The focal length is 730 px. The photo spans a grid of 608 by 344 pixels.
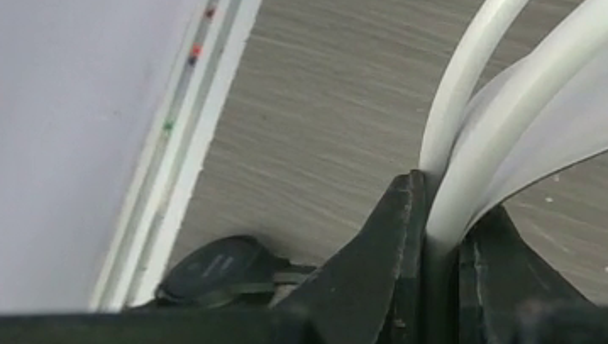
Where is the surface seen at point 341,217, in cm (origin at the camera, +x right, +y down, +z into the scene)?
(2.7, 3.1, 50.7)

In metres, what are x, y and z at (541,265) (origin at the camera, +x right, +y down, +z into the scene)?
(0.031, 0.012, 0.094)

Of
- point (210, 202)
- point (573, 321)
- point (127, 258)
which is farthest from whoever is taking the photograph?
point (127, 258)

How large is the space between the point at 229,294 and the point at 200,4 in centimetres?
25.0

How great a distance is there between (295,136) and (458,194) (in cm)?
42.4

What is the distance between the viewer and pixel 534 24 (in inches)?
18.12

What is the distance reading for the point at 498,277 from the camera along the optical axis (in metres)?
0.091

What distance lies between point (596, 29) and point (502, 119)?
1.8cm

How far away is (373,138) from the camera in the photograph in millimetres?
502

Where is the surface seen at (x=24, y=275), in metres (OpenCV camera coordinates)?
(-0.193, 0.072, 0.575)

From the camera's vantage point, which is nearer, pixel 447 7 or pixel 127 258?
pixel 447 7

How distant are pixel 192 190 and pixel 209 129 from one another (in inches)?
1.79

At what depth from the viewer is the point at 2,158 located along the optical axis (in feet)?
1.702

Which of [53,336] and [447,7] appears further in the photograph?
[447,7]

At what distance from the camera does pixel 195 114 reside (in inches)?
22.55

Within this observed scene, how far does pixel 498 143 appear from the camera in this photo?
3.99 inches

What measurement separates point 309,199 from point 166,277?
103 mm

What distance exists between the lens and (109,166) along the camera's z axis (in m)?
0.609

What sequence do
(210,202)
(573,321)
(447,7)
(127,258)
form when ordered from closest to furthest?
(573,321)
(447,7)
(210,202)
(127,258)

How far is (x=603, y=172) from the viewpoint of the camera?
43.7 cm

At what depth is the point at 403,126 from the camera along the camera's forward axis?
19.44 inches

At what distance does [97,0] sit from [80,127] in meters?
0.094
